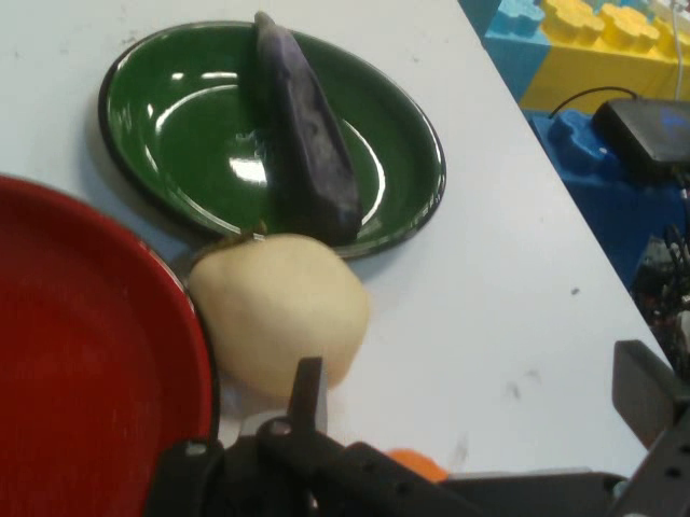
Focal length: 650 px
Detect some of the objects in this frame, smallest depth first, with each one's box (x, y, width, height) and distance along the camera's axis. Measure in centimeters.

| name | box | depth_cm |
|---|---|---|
| orange object | [388, 449, 60, 34] | 27.3 |
| pale yellow round vegetable | [188, 235, 182, 162] | 29.0 |
| red bowl | [0, 177, 218, 340] | 30.2 |
| purple eggplant | [256, 12, 106, 234] | 39.4 |
| green oval bowl | [99, 23, 346, 234] | 43.7 |
| blue toy block | [529, 111, 156, 178] | 105.3 |
| blue toy block | [483, 0, 68, 102] | 122.8 |
| yellow toy block | [520, 0, 156, 113] | 134.8 |

